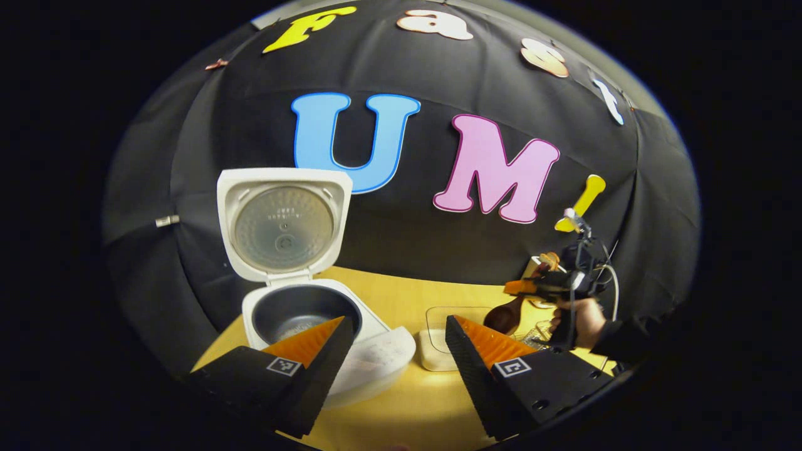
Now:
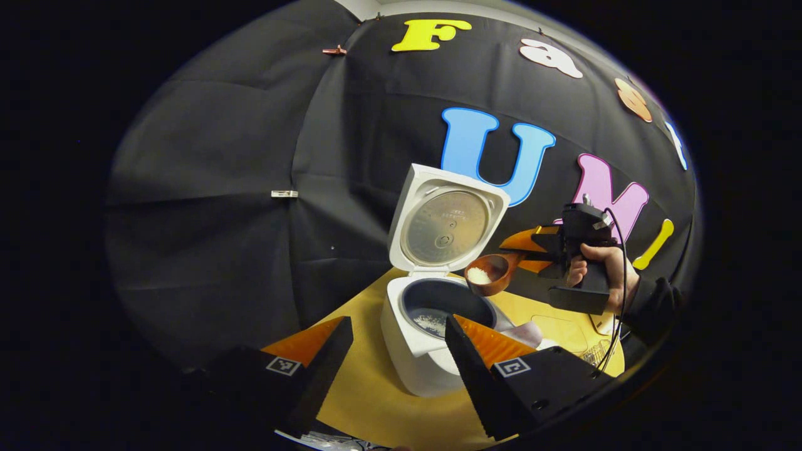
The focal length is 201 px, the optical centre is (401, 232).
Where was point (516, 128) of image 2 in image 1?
[371, 101]
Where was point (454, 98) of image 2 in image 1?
[306, 85]
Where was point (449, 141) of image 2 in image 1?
[299, 132]
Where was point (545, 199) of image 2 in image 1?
[418, 173]
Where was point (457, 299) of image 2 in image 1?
[323, 303]
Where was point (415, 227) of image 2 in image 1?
[243, 236]
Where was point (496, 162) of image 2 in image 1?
[352, 143]
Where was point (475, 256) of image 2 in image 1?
[337, 252]
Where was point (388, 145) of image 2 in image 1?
[246, 149]
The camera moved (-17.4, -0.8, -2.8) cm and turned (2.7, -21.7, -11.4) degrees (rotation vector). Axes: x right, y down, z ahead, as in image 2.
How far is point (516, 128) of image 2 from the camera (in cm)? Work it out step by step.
Match in image 1: (371, 101)
Lens distortion: too large to triangulate
Depth by eye ≈ 42.6 cm
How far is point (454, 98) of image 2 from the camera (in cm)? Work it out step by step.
Match in image 1: (306, 85)
Lens distortion: too large to triangulate
Depth by eye ≈ 45.6 cm
